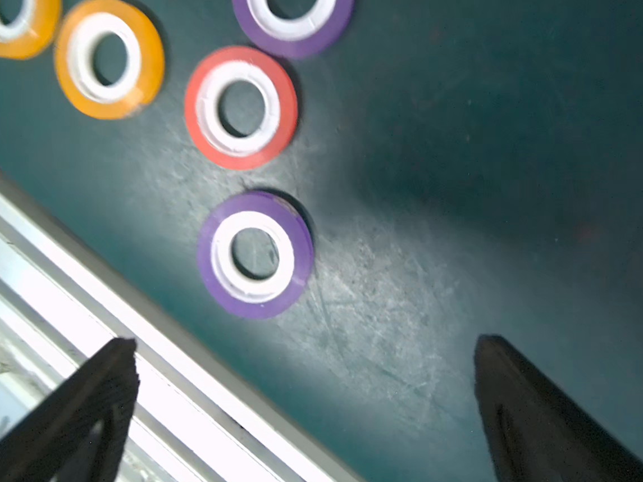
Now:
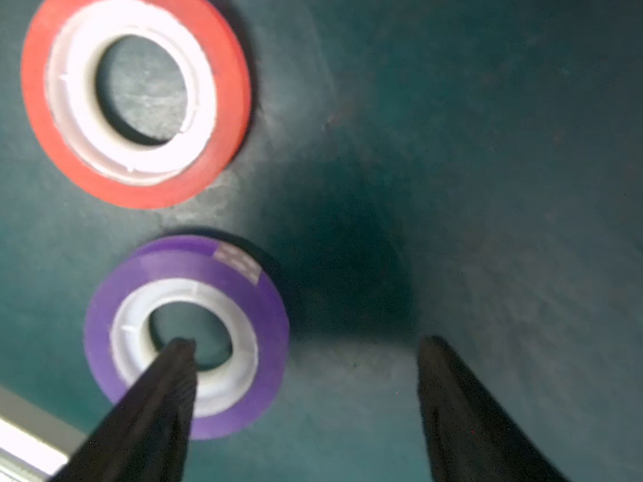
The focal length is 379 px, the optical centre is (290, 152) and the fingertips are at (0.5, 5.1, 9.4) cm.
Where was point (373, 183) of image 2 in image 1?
[363, 163]
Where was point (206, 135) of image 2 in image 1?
[273, 131]
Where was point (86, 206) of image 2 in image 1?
[206, 168]
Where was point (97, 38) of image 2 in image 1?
[223, 81]
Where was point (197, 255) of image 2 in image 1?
[263, 200]
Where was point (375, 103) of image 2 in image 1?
[364, 118]
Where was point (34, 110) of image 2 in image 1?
[188, 115]
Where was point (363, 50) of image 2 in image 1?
[357, 89]
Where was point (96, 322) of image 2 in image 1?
[204, 237]
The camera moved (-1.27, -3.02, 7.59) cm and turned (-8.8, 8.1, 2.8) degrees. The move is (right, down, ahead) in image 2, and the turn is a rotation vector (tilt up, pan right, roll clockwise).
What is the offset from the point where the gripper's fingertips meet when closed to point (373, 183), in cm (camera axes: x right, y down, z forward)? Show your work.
In image 1: (363, 163)
Lens distortion: small
Corrected for the turn = (363, 163) rotated by (8.8, -8.1, -2.8) degrees = (308, 103)
Disparity in y = 103 - 183 = -80 px
Pixels from centre = 103 - 152 = -49 px
Depth = (focal length × move down - pixels from centre × move ahead) / disparity = (379 × (-3.02) - (-49) × 7.59) / (-80) = (-1144.58 - (-371.91)) / (-80) = -772.67 / (-80) = 9.7 cm
Right of the camera = (x - centre x) × depth / focal length = (373 - 290) × 9.7 / 379 = 2.1 cm
Down from the camera = (y - centre y) × depth / focal length = (183 - 152) × 9.7 / 379 = 0.8 cm
Offset = (right, down, depth) - fingertips = (2.1, 0.8, 9.7) - (0.5, 5.1, 9.4) = (1.6, -4.3, 0.3) cm
Between the fingers? no
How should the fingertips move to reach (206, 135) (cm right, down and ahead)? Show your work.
In image 1: (273, 131)
Lens distortion: small
Corrected for the turn = (273, 131) rotated by (8.8, -8.1, -2.8) degrees = (215, 73)
Disparity in y = 73 - 135 = -62 px
Pixels from centre = 73 - 152 = -79 px
Depth = (focal length × move down - pixels from centre × move ahead) / disparity = (379 × (-3.02) - (-79) × 7.59) / (-62) = (-1144.58 - (-599.61)) / (-62) = -544.97 / (-62) = 8.8 cm
Right of the camera = (x - centre x) × depth / focal length = (206 - 290) × 8.8 / 379 = -2.0 cm
Down from the camera = (y - centre y) × depth / focal length = (135 - 152) × 8.8 / 379 = -0.4 cm
Offset = (right, down, depth) - fingertips = (-2.0, -0.4, 8.8) - (0.5, 5.1, 9.4) = (-2.5, -5.5, -0.6) cm
Between the fingers? no
